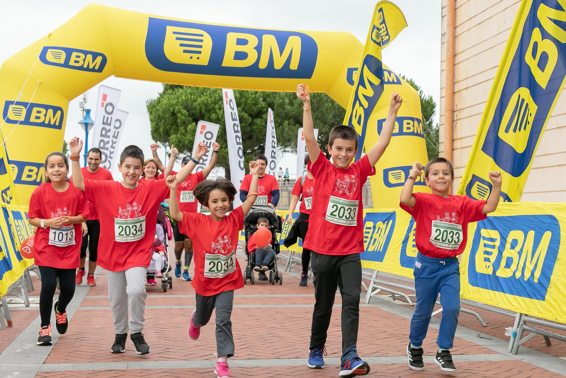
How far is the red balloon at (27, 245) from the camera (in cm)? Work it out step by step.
Edge pixels: (29, 236), (29, 259)
Real size ~ 26.1 cm
Apparent size = 259 - 236 = 23 px
Focal length ~ 580 px
Distance from the camera = focal length * real size / apparent size = 580 * 26.1 / 23 = 658.2 cm
